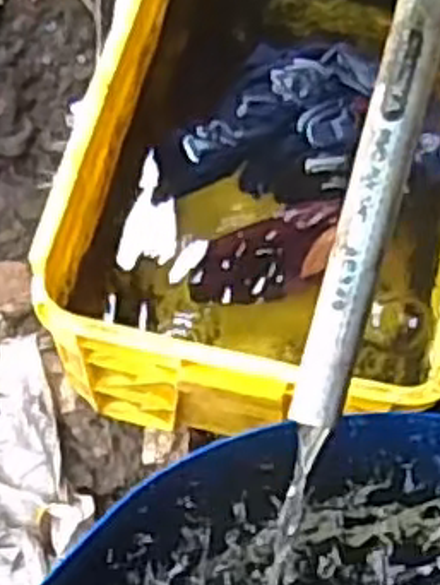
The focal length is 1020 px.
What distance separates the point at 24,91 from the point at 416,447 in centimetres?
68.9

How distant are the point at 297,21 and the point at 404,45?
0.819 metres

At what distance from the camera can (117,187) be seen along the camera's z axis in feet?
3.784

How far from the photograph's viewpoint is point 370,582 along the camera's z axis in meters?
0.788

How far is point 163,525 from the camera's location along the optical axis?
32.12 inches

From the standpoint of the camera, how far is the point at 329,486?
820 millimetres

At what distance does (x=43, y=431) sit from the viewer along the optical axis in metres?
1.111

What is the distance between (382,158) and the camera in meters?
0.489

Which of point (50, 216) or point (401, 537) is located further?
point (50, 216)

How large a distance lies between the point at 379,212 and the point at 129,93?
2.155 feet

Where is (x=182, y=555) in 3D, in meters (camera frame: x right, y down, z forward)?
(-0.031, 0.211, 0.806)

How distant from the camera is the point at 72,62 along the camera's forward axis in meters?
1.282

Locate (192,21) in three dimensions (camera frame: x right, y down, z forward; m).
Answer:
(-0.031, -0.322, 1.275)

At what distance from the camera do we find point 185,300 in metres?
1.108

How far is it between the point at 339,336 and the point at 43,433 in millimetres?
686

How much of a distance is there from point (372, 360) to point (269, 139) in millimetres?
254

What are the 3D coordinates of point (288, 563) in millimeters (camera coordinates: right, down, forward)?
(54, 216, 792)

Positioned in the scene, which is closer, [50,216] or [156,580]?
[156,580]

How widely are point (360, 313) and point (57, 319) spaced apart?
1.557 feet

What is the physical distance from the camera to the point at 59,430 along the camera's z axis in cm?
112.1
